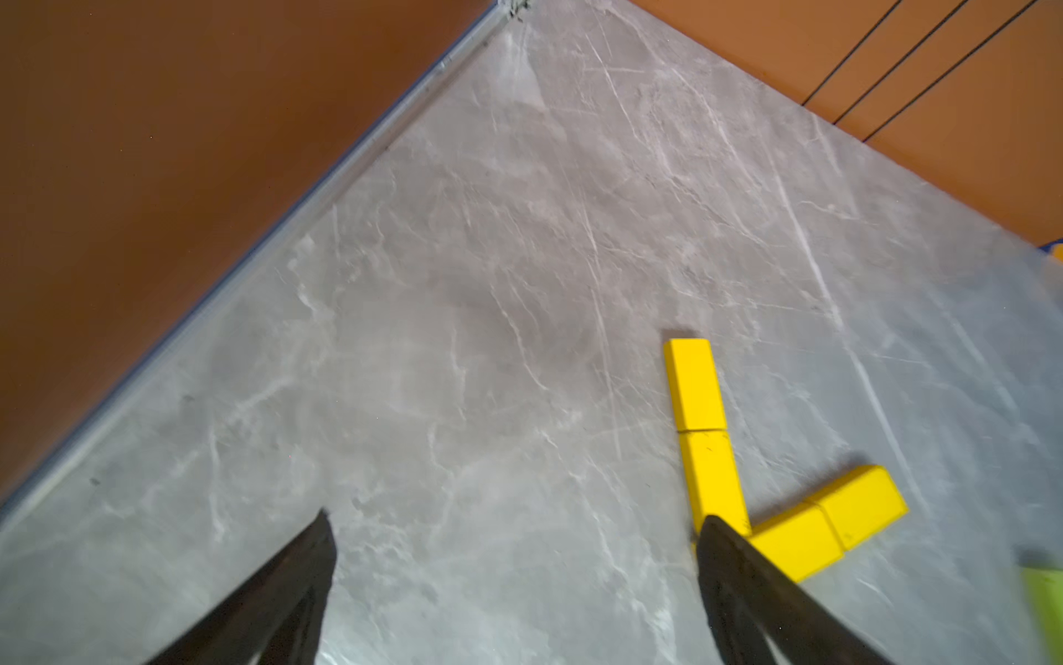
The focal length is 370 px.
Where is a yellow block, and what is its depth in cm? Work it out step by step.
Position in the image: (688, 354)
Edges: (669, 389), (717, 381)
Apparent size = √((717 − 669)² + (389 − 381)²) = 49 px
True size ≈ 3.4 cm
Depth = focal length × true size / apparent size = 370 × 3.4 / 49 = 25.7 cm
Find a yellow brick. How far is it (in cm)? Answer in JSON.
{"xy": [861, 502], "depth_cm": 25.1}
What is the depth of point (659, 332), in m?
0.28
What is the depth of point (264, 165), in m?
0.25
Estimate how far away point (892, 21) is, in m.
0.32
